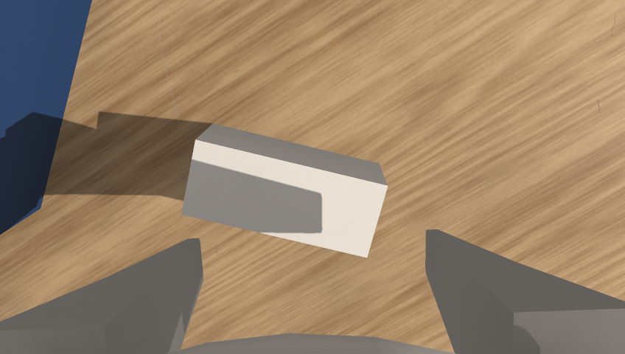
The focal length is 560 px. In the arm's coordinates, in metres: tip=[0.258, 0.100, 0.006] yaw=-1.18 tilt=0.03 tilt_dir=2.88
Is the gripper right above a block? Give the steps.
Block: at (284, 189)
Spot straight below the gripper: (314, 225)
Offset right in the picture ≈ -0.008 m
Offset up in the picture ≈ 0.012 m
Picture right, in the arm's axes = (cos(yaw), sin(yaw)) = (cos(-1.18), sin(-1.18)) = (0.381, -0.925)
Picture up, in the arm's axes = (-sin(yaw), cos(yaw)) = (0.925, 0.381)
Move = offset right · picture right + offset up · picture up = -0.008 · (0.381, -0.925) + 0.012 · (0.925, 0.381) = (0.008, 0.012) m
Goal = tip + move = (0.258, 0.100) + (0.008, 0.012) = (0.266, 0.112) m
Distance to move = √(0.008² + 0.012²) = 0.014 m
Lined up (within 0.02 m)? 0.014 < 0.02, so yes
